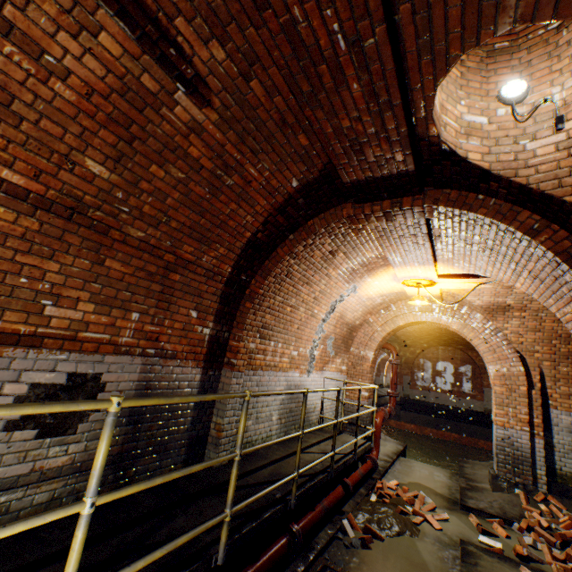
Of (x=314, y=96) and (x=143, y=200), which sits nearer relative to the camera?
(x=314, y=96)

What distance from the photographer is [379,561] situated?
4035 mm

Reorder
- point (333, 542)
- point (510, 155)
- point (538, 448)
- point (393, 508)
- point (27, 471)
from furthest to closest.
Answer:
point (538, 448) → point (393, 508) → point (333, 542) → point (510, 155) → point (27, 471)

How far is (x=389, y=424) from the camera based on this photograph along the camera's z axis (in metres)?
19.5

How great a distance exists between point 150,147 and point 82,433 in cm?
276

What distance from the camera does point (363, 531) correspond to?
471cm

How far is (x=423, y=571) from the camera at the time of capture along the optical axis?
3.96m

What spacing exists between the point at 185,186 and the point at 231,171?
52cm

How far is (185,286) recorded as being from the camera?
361cm

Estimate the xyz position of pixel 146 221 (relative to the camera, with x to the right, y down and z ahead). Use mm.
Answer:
(-1443, -669, 2951)

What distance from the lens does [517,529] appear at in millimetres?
5441

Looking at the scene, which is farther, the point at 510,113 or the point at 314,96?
the point at 510,113

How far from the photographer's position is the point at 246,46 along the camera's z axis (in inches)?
85.3

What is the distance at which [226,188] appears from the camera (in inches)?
128

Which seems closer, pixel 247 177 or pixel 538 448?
pixel 247 177

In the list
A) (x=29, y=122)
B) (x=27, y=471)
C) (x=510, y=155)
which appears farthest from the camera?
(x=510, y=155)

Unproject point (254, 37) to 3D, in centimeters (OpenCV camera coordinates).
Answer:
(-24, -184, 212)

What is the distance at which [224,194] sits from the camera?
130 inches

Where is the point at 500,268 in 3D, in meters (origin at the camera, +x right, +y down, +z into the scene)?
(3.40, -0.28, 4.54)

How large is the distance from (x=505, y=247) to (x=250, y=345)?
4.03m

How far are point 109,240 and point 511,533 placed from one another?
8.26 m

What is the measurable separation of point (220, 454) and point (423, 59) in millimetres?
4866

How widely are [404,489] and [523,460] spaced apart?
2870mm
